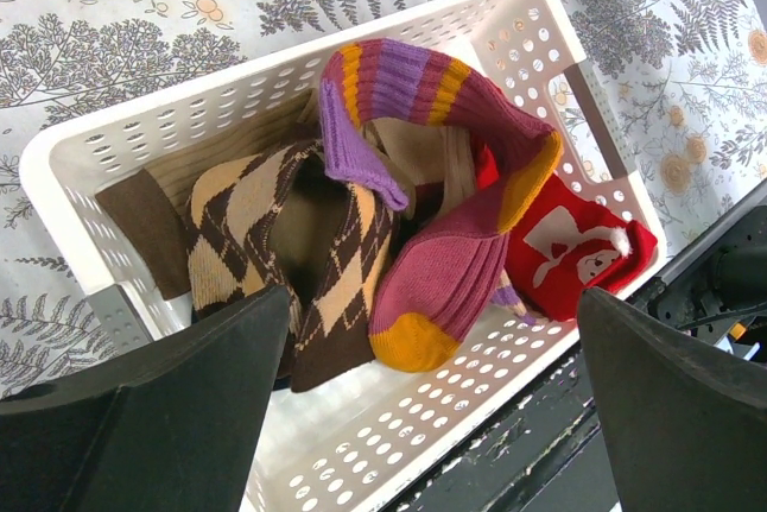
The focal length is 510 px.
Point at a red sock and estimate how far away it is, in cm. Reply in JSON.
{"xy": [581, 250], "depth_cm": 33.7}
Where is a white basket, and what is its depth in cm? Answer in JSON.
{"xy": [356, 434], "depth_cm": 29.9}
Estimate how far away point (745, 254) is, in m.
0.447
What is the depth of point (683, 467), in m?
0.086
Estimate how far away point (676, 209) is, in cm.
47.3
